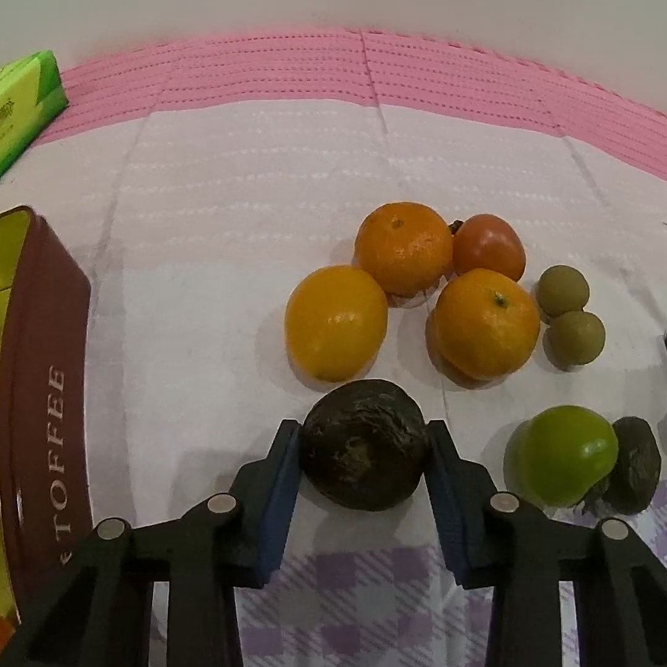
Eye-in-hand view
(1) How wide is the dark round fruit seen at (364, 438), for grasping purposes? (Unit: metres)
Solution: 0.035 metres.
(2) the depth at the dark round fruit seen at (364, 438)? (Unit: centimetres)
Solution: 9.4 centimetres.
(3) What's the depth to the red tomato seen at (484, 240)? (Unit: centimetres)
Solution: 13.1 centimetres.
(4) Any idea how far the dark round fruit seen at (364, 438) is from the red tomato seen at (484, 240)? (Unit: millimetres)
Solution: 83 millimetres.
